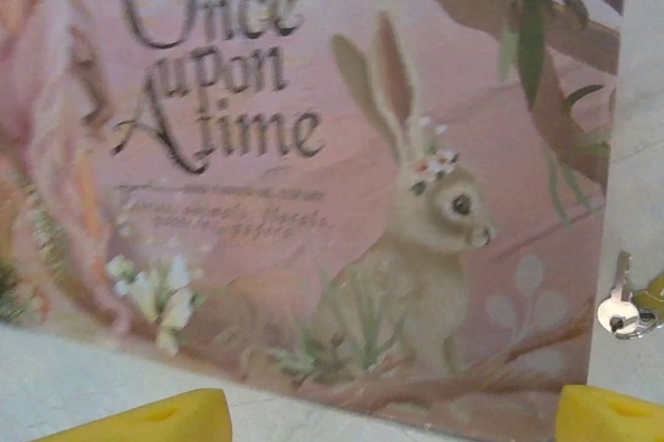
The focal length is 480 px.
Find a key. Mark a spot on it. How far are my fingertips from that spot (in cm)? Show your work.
Where the fingertips would meet: pixel (391, 412), depth ~ 9.3 cm
Key: pixel (617, 312), depth ~ 17.6 cm
Ahead = object depth - fingertip depth = 17.6 - 9.3 = 8.3 cm
Right of the fingertips ~ 8.5 cm
Down from the fingertips ~ -0.5 cm
Distance = sqrt(ahead**2 + right**2 + down**2) = sqrt(8.3**2 + 8.5**2 + (-0.5)**2) = 11.9 cm
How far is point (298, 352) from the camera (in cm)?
12.9
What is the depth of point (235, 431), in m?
0.272
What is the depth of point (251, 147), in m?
0.120
